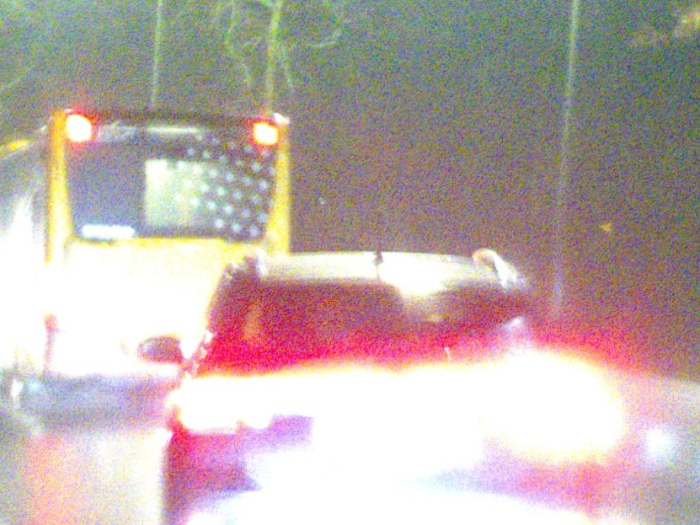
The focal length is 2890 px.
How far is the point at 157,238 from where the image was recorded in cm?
2870

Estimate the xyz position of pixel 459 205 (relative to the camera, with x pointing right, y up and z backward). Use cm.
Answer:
(40, 21, -1061)

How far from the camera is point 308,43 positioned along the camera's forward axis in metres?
43.9

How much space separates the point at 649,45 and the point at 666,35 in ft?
0.55

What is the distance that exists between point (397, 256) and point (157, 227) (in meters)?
18.3

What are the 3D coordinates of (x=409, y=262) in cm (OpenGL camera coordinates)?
(22, 0, -1065)

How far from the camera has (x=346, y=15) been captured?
144ft

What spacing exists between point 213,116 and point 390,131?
1804 centimetres

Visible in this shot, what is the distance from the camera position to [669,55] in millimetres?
21196

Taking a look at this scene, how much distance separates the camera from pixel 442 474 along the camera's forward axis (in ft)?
34.3

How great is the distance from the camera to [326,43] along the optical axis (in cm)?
4389

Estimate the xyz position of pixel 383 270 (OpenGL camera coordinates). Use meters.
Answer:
(0.12, -0.03, -10.53)

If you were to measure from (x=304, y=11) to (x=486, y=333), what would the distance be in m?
34.0

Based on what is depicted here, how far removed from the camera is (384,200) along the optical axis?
10.4 meters

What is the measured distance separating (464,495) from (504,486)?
0.15 metres

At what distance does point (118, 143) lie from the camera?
2867 cm

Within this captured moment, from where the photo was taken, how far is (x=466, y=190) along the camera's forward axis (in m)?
10.6

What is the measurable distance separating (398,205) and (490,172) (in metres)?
0.42
